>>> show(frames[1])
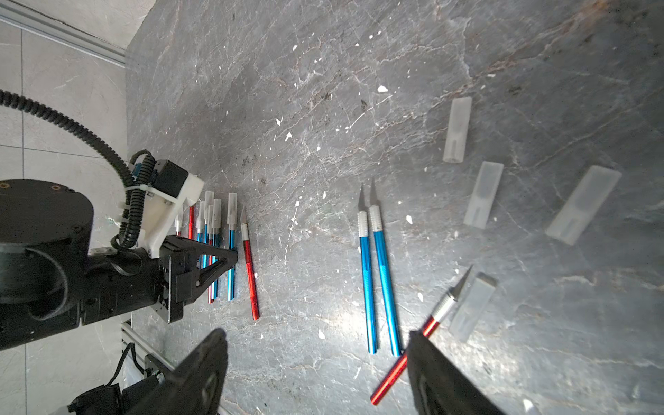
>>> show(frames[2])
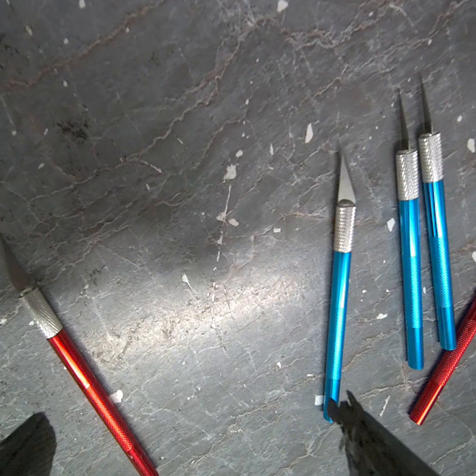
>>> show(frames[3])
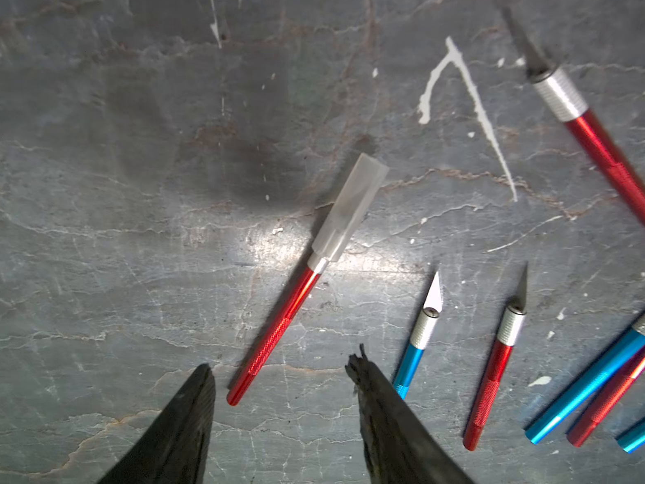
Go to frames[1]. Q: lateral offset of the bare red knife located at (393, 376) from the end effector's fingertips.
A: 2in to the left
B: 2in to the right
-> B
